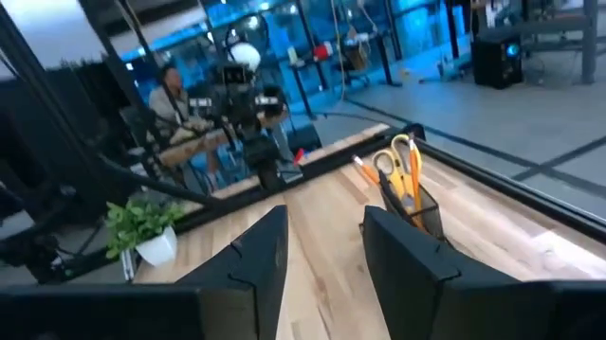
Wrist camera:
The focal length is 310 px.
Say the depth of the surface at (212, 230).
About 75.1 cm.
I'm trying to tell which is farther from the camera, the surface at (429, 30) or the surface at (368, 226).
The surface at (429, 30).
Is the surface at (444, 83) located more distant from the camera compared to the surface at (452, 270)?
Yes.
